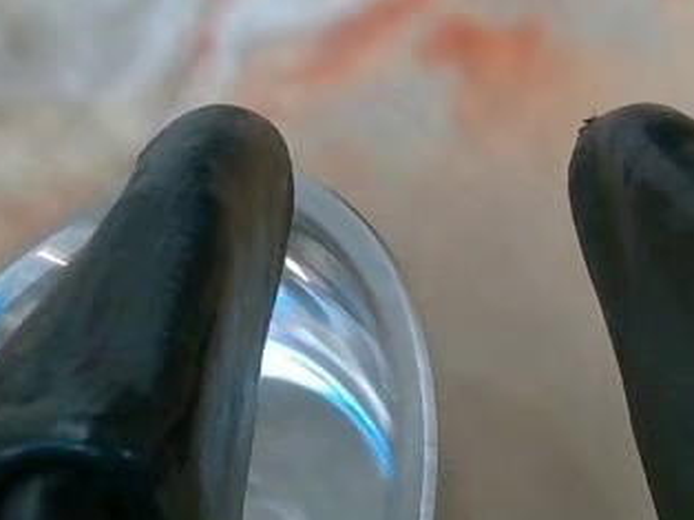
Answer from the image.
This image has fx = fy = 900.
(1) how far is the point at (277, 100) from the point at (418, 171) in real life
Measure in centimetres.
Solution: Around 8.0cm.
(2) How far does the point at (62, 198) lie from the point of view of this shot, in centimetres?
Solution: 33.8cm or so.
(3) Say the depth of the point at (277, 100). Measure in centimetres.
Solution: 29.3cm or so.
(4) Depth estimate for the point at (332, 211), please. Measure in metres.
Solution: About 0.159m from the camera.
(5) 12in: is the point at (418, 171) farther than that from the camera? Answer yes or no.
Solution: no
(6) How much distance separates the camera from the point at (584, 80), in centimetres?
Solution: Looks like 21.5cm.
